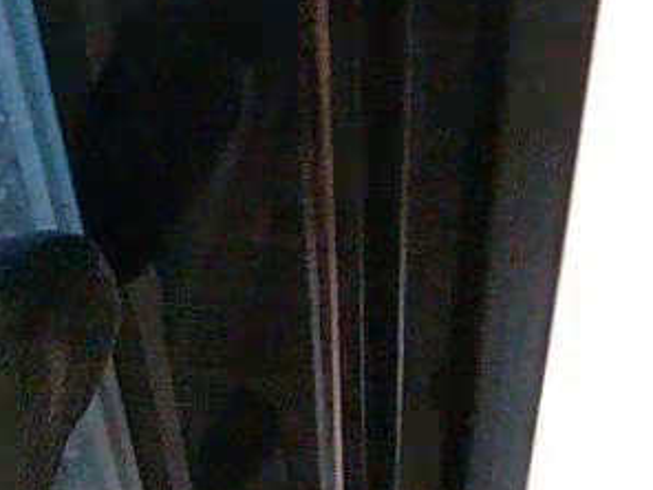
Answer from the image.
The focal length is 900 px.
Q1. Please tell me the depth of the spot at pixel column 367, row 488 as seen from the camera.
A1. It's 143 mm away.

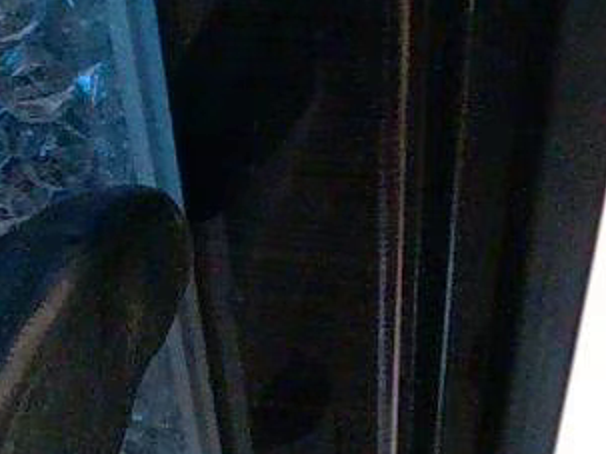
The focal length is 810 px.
Q2. Please tell me the depth of the spot at pixel column 251, row 87 as seen from the camera.
A2. It's 102 mm away.

